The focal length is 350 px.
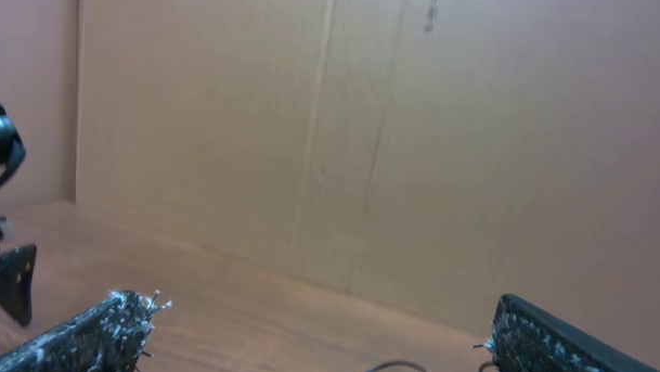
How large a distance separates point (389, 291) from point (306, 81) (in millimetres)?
439

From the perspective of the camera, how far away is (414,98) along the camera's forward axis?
619 mm

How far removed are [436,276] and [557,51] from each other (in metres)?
0.417

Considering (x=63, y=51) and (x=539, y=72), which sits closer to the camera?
(x=539, y=72)

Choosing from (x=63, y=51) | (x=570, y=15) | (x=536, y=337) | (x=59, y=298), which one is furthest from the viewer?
(x=63, y=51)

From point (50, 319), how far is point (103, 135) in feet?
1.764

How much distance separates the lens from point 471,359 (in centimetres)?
57.3

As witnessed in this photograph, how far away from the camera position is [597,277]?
56.3cm

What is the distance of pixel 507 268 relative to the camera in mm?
608

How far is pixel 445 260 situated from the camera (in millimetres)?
643

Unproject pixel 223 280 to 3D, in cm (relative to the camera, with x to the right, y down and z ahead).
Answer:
(-21.1, 18.7, 69.5)

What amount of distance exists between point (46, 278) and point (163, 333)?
0.273 m

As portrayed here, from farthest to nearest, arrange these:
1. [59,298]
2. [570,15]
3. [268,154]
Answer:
[268,154], [59,298], [570,15]

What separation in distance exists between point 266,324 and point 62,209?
0.710m

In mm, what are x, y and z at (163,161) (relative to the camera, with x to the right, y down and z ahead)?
(-403, -60, 840)

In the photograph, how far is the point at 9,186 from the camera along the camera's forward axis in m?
0.872

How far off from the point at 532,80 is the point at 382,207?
32.4cm

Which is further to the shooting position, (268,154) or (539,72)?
(268,154)

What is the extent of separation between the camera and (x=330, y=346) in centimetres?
55.2

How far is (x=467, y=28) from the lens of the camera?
57.1 centimetres

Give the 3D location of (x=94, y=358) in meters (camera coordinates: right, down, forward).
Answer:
(-0.050, 0.037, 0.073)

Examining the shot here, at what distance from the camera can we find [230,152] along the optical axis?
770 millimetres
